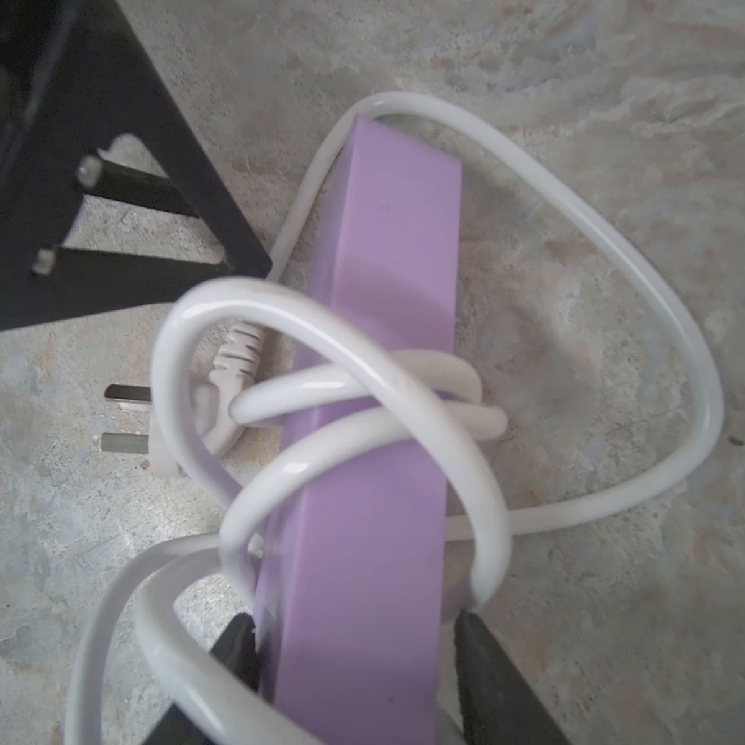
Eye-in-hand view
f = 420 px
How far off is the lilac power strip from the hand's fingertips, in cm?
About 2.4 cm.

